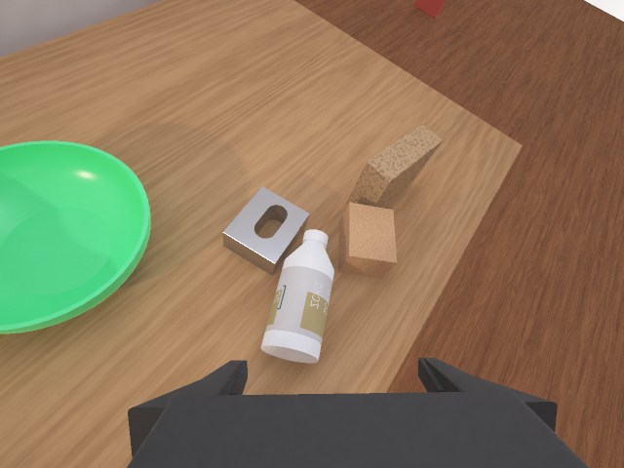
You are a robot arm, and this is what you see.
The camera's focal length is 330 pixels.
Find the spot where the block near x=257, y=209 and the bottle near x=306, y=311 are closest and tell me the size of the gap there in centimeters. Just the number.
0.6
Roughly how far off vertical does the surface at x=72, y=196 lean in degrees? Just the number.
63
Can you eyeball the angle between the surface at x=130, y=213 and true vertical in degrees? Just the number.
52
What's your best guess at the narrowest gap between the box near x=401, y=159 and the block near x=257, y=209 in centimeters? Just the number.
7.5
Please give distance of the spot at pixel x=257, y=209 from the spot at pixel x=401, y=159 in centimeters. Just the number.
18.8
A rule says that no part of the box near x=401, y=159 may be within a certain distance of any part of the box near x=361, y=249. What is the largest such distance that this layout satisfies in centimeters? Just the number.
0.7
